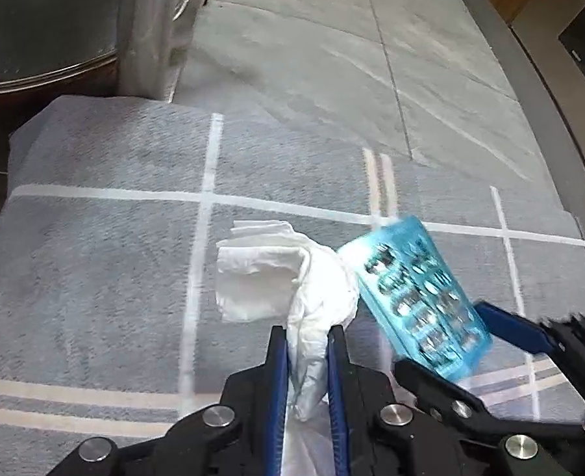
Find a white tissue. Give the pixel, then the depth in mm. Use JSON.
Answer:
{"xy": [287, 274], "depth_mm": 143}

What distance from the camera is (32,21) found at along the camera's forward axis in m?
0.27

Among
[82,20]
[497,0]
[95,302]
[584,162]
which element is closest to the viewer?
[95,302]

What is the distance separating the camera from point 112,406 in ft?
0.55

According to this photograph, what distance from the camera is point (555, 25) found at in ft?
2.57

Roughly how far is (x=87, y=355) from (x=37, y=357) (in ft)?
0.09

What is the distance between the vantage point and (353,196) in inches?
10.73

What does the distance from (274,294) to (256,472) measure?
0.08 m

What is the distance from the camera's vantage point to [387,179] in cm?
29.1

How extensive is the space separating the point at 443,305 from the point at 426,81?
2.424 feet

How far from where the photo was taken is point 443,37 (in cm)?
96.4

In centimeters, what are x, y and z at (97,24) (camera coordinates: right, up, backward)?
(-17.5, 19.0, -28.8)

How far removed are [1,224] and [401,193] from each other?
10.70 inches

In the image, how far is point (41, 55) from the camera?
257 mm

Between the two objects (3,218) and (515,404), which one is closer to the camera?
(3,218)

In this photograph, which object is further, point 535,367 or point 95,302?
point 535,367

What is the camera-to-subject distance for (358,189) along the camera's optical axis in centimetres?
27.7

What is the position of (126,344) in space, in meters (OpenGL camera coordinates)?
(-0.084, -0.053, -0.184)
